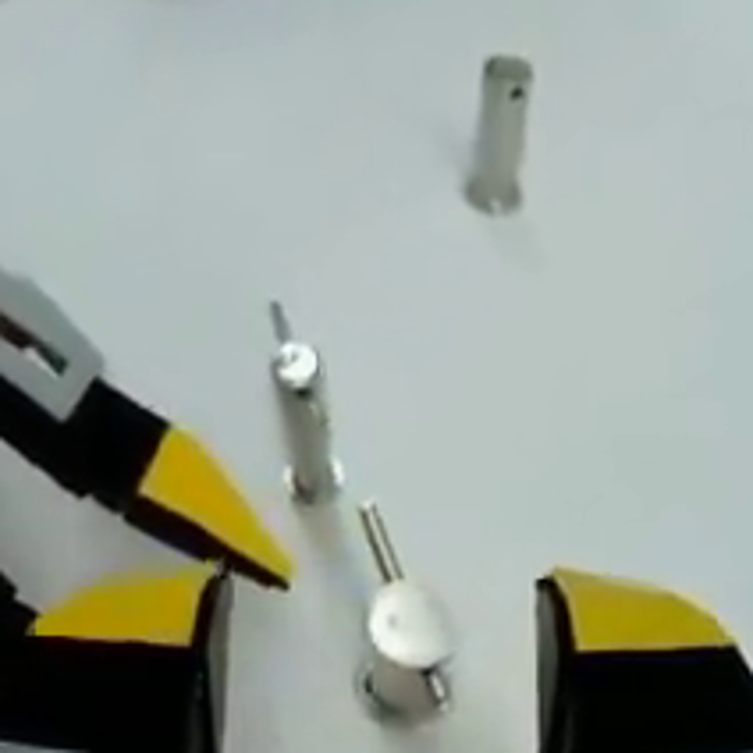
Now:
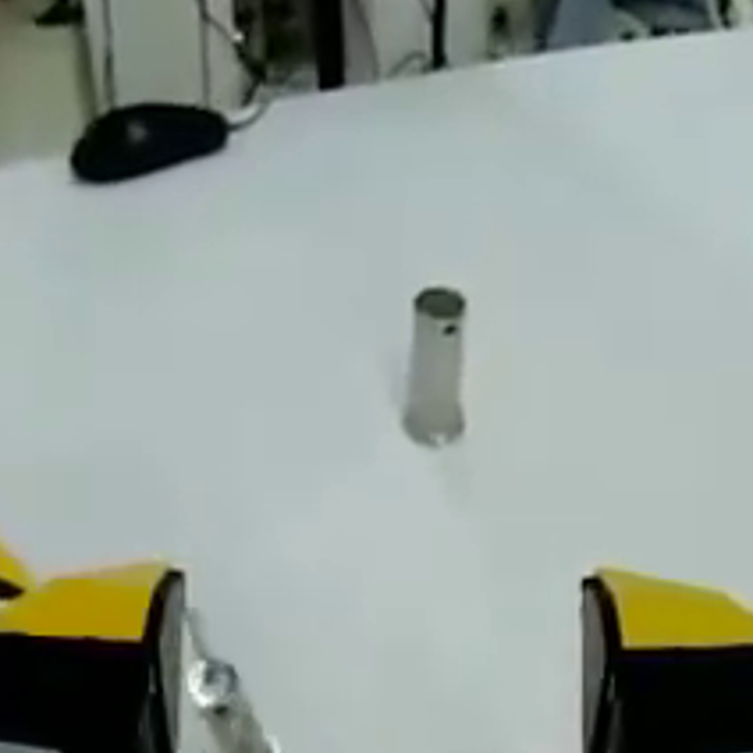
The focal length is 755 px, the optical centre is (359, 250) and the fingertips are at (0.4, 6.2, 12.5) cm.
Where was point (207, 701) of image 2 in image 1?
[291, 377]
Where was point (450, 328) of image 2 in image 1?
[517, 92]
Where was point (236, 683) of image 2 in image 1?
[318, 370]
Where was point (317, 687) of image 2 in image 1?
[383, 418]
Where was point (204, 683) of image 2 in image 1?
[290, 360]
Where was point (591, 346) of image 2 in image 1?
[642, 146]
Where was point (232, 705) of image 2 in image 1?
[314, 390]
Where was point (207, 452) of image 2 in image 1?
[277, 212]
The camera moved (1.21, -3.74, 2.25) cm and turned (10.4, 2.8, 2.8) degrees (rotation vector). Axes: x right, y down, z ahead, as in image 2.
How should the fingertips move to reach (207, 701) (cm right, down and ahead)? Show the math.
In image 1: (291, 377)
Lens distortion: too large to triangulate
Depth by eye: about 14.8 cm
Right of the camera: about -3.5 cm
Down from the camera: about 10.3 cm
Offset = (right, down, depth) - fingertips = (-3.5, 10.3, 14.8) - (0.4, 6.2, 12.5) = (-3.9, 4.1, 2.3) cm
Is that point where the fingertips would close? no
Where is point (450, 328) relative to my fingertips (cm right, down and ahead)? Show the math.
In image 1: (517, 92)
Lens distortion: small
Without the rotation = (517, 92) rotated by (-10.4, -2.8, -2.8) degrees = (471, 226)
Disparity in y = 226 - 328 = -102 px
Pixels from centre = 226 - 250 = -24 px
Depth = (focal length * move down - pixels from centre * move ahead) / disparity = (755 * (-3.74) - (-24) * 2.25) / (-102) = (-2823.7 - (-54)) / (-102) = -2769.7 / (-102) = 27.2 cm
Right of the camera = (x - centre x) * depth / focal length = (450 - 359) * 27.2 / 755 = 3.3 cm
Down from the camera = (y - centre y) * depth / focal length = (328 - 250) * 27.2 / 755 = 2.8 cm
Offset = (right, down, depth) - fingertips = (3.3, 2.8, 27.2) - (0.4, 6.2, 12.5) = (2.9, -3.4, 14.7) cm
Is that point where the fingertips would close? no
